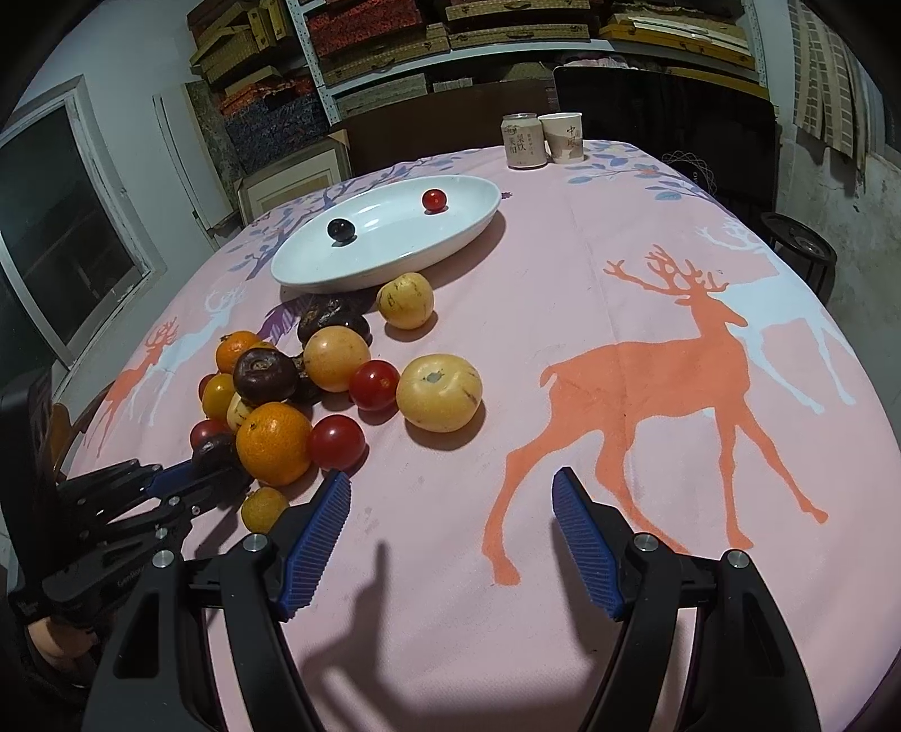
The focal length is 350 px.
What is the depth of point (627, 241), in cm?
26.1
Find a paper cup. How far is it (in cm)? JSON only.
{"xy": [561, 128], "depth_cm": 40.3}
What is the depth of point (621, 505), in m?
0.132
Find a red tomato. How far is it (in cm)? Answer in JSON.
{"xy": [373, 382], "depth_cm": 18.6}
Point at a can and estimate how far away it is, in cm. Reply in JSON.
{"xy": [523, 138], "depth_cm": 41.9}
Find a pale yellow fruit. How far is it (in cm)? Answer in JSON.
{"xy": [405, 300], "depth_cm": 22.1}
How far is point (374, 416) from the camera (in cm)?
20.0
